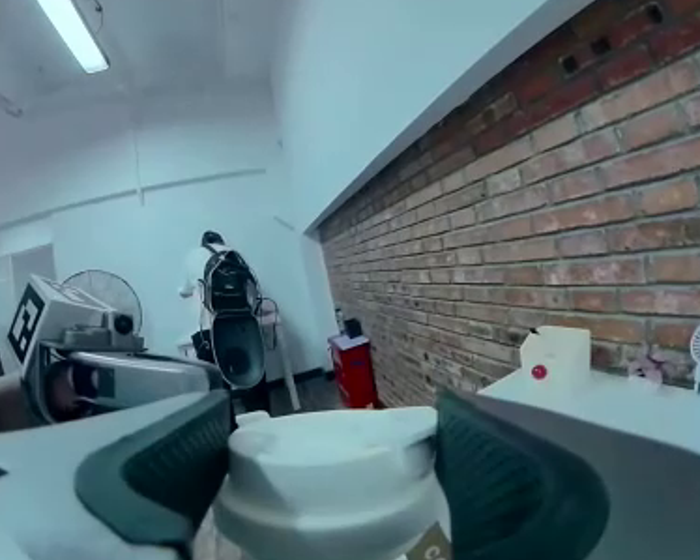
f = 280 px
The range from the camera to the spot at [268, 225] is 2.44 m.
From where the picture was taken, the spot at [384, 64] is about 0.70 m away.
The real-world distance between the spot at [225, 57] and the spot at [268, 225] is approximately 1.59 m.
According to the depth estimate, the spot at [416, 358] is 1.27 m from the camera.
